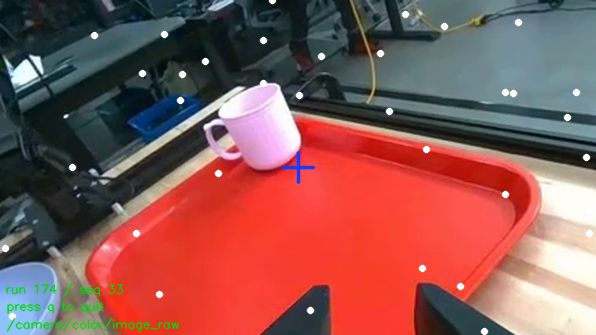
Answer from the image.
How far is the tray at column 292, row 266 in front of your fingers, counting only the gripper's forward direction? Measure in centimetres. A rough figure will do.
Approx. 31 cm.
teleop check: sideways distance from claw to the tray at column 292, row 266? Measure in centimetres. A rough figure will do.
Roughly 5 cm to the left for the tray at column 292, row 266.
